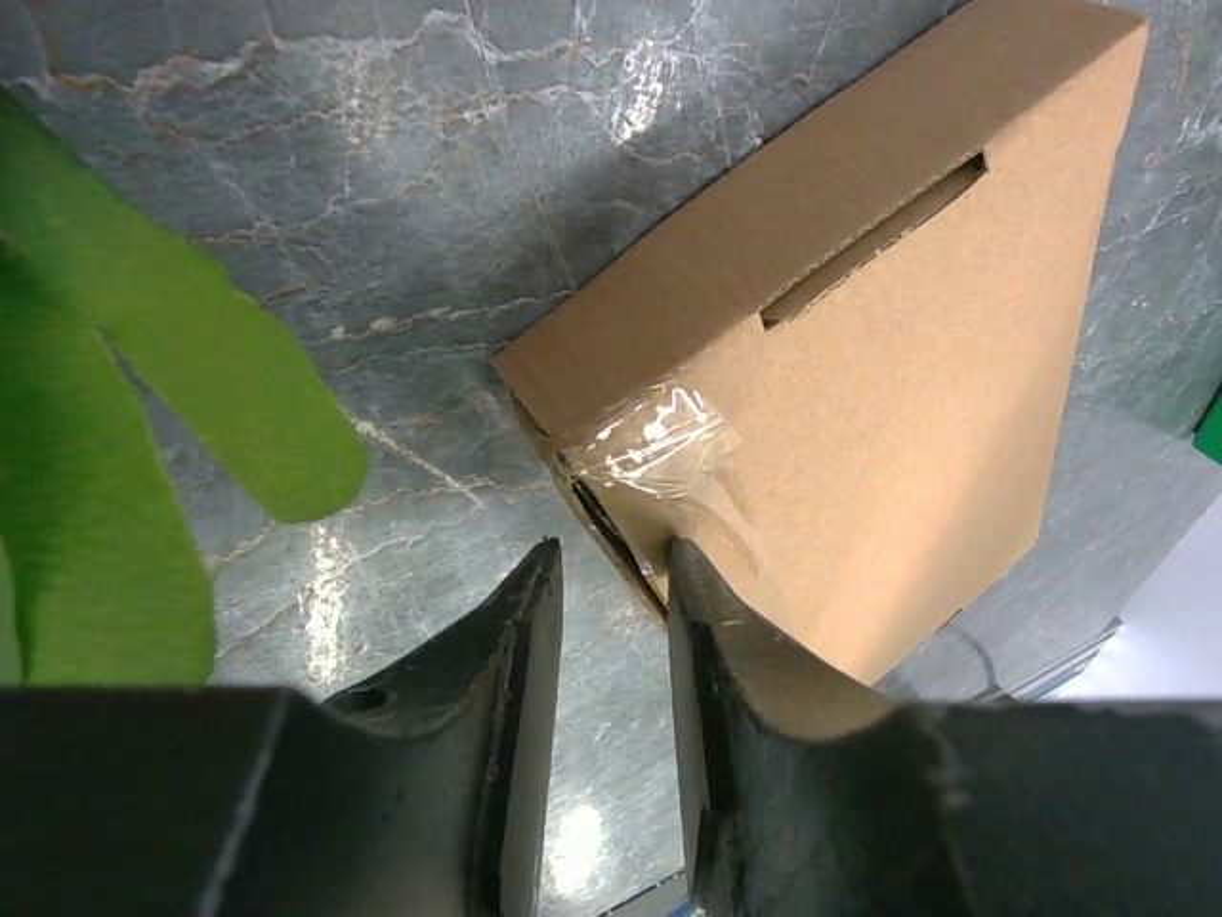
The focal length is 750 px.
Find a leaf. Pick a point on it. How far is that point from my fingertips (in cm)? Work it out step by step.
Where the fingertips would meet: pixel (611, 558), depth: about 14.9 cm
Leaf: pixel (231, 371), depth: about 11.4 cm
Ahead = object depth - fingertip depth = 11.4 - 14.9 = -3.5 cm
Right of the fingertips: about -5.7 cm
Down from the fingertips: about -3.3 cm
Total distance = sqrt(ahead^2 + right^2 + down^2) = sqrt((-3.5)^2 + (-5.7)^2 + (-3.3)^2) = 7.5 cm
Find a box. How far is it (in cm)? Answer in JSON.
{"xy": [812, 381], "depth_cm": 14.0}
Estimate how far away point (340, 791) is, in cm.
4.2
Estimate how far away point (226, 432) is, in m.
0.119
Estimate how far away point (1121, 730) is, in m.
0.033
